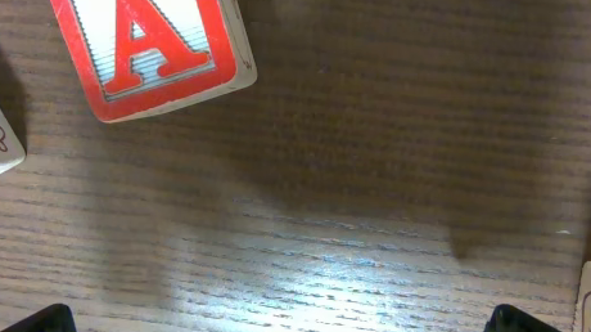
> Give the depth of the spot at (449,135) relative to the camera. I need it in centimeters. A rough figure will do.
11
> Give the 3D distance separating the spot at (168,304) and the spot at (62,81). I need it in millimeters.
69
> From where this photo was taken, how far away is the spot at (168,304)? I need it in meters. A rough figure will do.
0.12
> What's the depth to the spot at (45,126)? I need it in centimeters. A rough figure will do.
11
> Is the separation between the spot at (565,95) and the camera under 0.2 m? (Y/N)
Y
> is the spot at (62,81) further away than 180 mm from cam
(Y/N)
N
